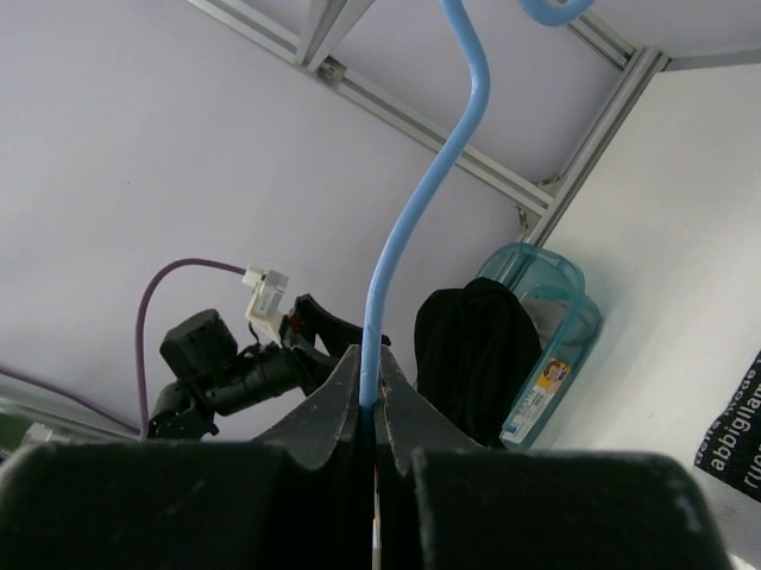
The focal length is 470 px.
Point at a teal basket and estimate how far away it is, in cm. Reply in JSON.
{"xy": [545, 282], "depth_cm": 70.5}
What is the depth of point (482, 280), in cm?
63.9
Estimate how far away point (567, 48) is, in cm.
76.1
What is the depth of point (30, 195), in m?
0.679
